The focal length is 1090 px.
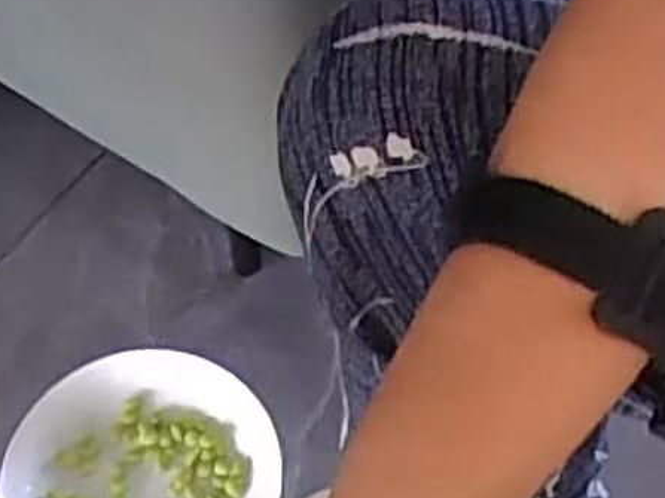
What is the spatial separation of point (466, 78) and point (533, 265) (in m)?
0.09

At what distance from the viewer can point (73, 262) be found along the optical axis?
83.4 centimetres

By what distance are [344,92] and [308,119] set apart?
0.02 m

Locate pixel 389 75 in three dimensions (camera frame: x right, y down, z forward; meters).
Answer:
(0.018, -0.057, 0.357)

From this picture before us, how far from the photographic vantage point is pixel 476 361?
0.29 m

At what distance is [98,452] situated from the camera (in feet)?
2.43

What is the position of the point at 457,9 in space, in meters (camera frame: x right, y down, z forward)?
(0.041, -0.079, 0.362)

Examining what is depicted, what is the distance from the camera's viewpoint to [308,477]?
721mm

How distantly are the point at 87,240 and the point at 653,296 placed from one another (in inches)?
24.32

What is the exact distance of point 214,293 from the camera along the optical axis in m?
0.83

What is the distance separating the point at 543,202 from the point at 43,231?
618mm

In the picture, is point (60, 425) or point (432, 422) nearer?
point (432, 422)

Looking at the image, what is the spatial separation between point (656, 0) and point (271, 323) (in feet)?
1.80

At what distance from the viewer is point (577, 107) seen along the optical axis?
291 millimetres

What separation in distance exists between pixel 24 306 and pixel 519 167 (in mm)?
590

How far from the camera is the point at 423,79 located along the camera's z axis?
354 millimetres

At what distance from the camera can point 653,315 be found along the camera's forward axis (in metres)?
0.29

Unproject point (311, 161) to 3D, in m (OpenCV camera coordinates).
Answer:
(-0.007, -0.030, 0.371)

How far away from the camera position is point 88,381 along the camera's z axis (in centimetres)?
73.9
